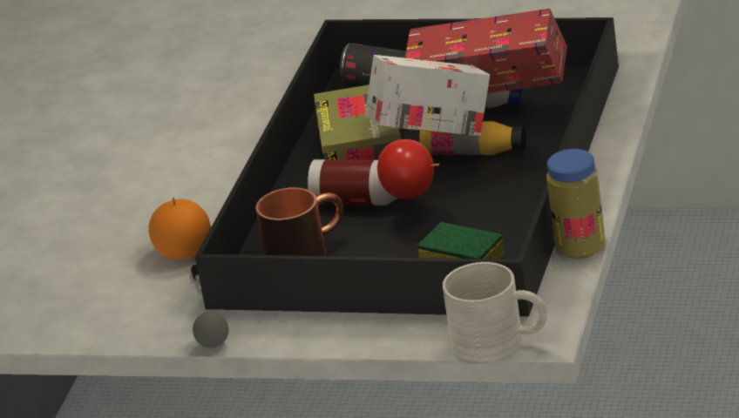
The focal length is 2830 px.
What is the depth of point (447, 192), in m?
3.56
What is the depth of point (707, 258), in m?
4.87
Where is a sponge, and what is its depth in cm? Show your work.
Pixel: (461, 243)
Opposite edges: (423, 240), (502, 241)
Apparent span = √((502 − 423)² + (241 − 240)²) = 79 px
Actual span ≈ 9.6 cm
Distance = focal length × actual span / apparent span = 2830 × 9.6 / 79 = 343.9 cm
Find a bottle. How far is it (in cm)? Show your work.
Pixel: (470, 144)
Opposite edges: (420, 138), (525, 138)
Apparent span = 525 − 420 = 105 px
Actual span ≈ 13.6 cm
Distance = focal length × actual span / apparent span = 2830 × 13.6 / 105 = 366.6 cm
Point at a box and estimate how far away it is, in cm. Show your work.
Pixel: (498, 48)
Opposite edges: (481, 18), (492, 93)
Apparent span = √((492 − 481)² + (93 − 18)²) = 76 px
Actual span ≈ 9.6 cm
Distance = focal length × actual span / apparent span = 2830 × 9.6 / 76 = 357.5 cm
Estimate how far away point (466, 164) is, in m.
3.62
